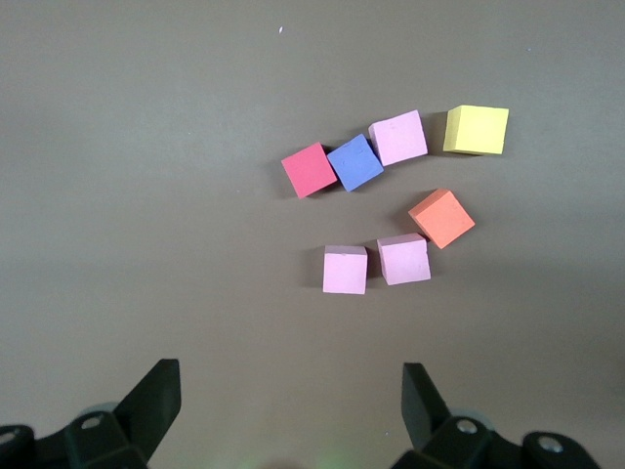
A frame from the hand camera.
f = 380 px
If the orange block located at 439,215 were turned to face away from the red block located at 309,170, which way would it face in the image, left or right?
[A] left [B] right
B

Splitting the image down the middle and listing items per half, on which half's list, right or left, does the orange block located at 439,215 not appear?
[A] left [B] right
A

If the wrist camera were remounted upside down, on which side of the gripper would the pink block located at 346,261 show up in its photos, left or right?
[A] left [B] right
A

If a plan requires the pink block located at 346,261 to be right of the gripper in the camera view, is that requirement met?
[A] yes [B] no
A

